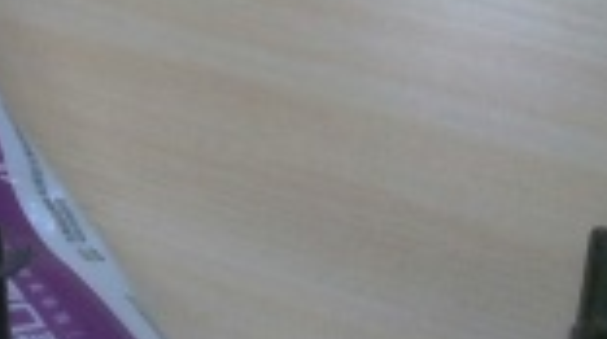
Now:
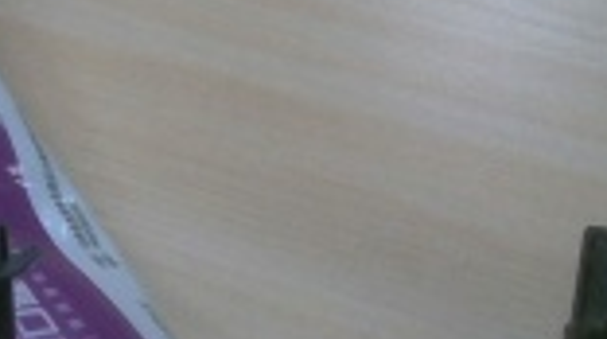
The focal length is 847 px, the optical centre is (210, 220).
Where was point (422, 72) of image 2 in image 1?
[408, 63]
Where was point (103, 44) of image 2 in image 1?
[89, 40]
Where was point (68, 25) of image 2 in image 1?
[54, 20]
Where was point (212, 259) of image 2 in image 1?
[199, 252]
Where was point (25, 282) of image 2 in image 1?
[13, 279]
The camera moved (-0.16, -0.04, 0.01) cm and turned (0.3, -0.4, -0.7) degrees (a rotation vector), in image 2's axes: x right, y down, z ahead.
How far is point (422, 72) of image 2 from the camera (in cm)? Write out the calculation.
Match in image 1: (408, 63)
Lens distortion: small
Without the rotation = (408, 63) rotated by (-0.3, 0.4, 0.7) degrees = (416, 70)
Parallax in x = 416 - 422 = -6 px, too small to triangulate
Estimated depth ~ 20.9 cm
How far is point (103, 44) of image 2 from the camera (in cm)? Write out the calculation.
Match in image 1: (89, 40)
Lens distortion: small
Without the rotation = (89, 40) rotated by (-0.3, 0.4, 0.7) degrees = (97, 43)
Parallax in x = 97 - 103 = -6 px, too small to triangulate
Estimated depth ~ 22.5 cm
